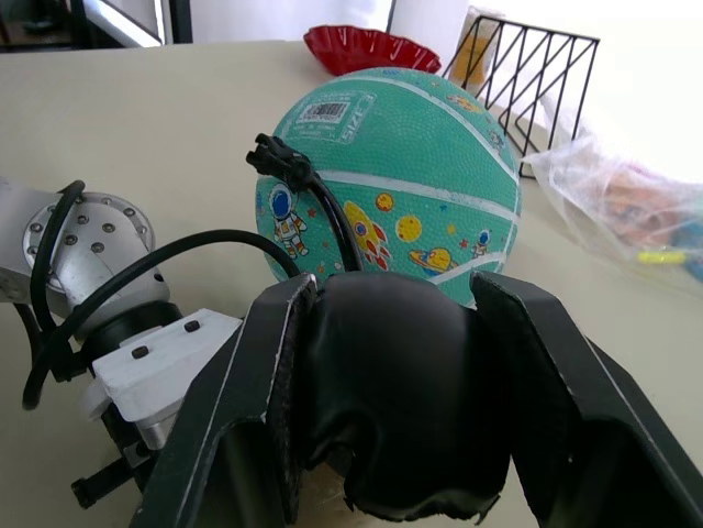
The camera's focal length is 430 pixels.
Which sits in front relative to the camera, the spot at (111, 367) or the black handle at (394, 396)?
The black handle at (394, 396).
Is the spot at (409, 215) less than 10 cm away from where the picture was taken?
No.
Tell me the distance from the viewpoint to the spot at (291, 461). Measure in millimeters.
67 mm.
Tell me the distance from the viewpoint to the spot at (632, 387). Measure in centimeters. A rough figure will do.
6 cm.
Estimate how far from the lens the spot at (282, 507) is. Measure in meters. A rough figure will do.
0.07 m.
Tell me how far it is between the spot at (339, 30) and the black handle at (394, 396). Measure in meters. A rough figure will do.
0.89 m.
